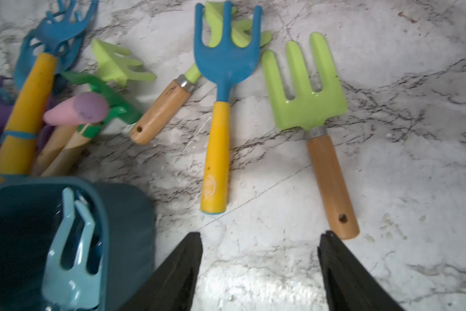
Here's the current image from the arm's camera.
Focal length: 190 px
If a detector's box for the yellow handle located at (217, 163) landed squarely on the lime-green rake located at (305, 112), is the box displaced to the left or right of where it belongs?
right
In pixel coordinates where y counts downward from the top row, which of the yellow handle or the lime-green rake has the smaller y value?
the lime-green rake
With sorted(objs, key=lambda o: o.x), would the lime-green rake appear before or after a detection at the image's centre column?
after
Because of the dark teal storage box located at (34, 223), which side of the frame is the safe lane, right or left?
right
